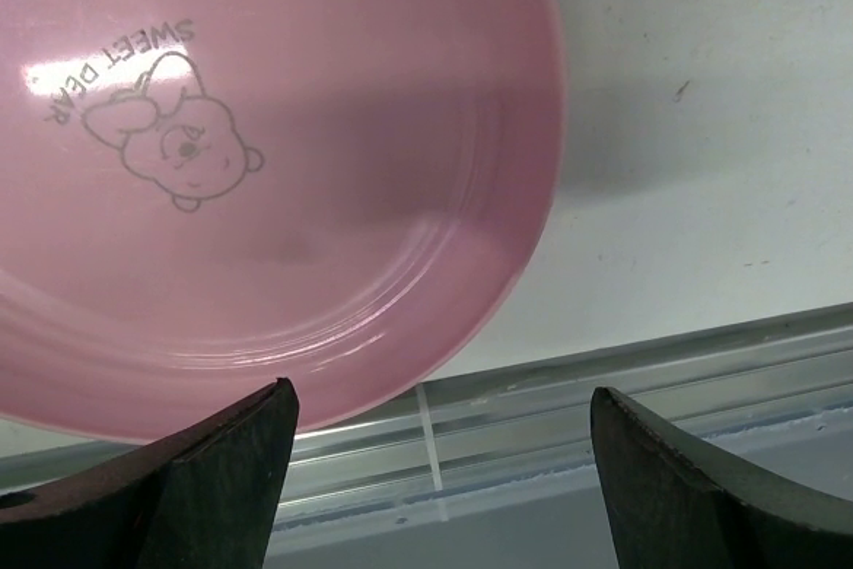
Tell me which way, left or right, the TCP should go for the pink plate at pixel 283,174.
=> My answer: left.
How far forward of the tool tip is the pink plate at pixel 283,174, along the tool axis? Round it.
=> 6 cm from the fingertips.
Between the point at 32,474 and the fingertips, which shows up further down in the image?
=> In the image, the point at 32,474 appears further down.
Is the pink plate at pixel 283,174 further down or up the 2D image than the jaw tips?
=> The pink plate at pixel 283,174 is further up in the 2D image.
